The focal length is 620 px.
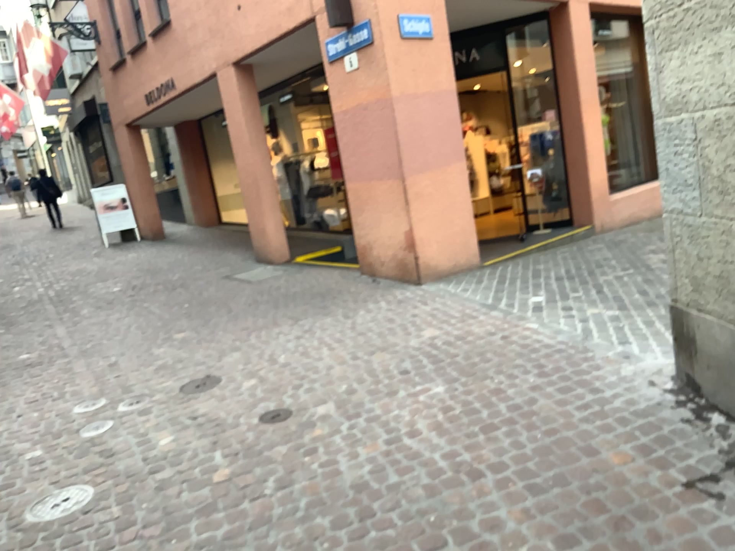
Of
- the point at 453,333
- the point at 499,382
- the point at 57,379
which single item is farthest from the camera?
the point at 57,379

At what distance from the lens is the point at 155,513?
2.76 m

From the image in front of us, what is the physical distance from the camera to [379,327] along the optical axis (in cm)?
488

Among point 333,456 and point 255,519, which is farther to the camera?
point 333,456

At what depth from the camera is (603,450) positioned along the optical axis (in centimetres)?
262

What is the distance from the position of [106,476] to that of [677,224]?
305cm

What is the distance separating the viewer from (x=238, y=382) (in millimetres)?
4207

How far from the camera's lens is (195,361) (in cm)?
477

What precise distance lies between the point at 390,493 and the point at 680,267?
5.52ft

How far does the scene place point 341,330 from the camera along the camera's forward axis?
497 centimetres

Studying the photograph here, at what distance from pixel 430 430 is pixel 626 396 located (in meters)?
0.98

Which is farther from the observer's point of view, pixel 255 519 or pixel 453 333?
pixel 453 333

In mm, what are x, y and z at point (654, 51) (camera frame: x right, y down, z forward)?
(1319, -1007, 2771)

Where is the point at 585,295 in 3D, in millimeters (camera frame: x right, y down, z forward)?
(1785, 158, 4902)

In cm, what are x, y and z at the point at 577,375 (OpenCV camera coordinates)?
(119, 55, 340)

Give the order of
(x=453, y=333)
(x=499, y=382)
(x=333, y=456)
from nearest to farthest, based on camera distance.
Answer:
(x=333, y=456), (x=499, y=382), (x=453, y=333)

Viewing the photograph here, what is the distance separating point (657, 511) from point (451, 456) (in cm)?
89

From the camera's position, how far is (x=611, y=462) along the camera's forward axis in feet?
8.31

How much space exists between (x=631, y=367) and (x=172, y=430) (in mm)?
2632

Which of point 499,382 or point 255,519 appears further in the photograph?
point 499,382

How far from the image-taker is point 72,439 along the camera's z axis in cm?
371

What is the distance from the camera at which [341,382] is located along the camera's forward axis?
154 inches

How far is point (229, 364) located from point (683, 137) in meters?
3.29
